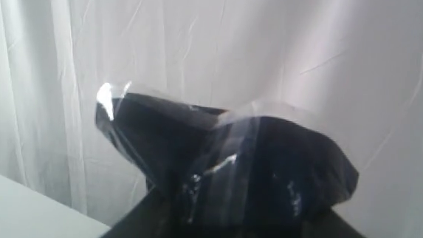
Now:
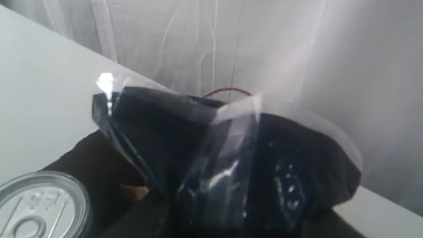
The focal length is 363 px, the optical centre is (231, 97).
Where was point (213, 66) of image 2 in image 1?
hidden
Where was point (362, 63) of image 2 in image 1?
hidden
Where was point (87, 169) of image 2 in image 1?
out of view
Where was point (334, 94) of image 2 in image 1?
hidden
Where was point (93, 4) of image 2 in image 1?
[69, 158]
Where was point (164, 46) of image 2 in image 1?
[135, 195]
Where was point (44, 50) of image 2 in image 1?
[17, 207]
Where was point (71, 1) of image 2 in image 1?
[47, 156]
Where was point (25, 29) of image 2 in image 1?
[0, 186]
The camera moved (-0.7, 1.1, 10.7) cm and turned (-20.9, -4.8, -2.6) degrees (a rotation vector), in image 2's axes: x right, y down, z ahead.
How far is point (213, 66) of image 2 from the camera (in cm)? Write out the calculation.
In image 1: hidden, so can't triangulate
Depth ≈ 83.5 cm
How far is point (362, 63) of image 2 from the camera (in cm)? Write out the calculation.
In image 1: hidden, so can't triangulate
Depth ≈ 60.4 cm
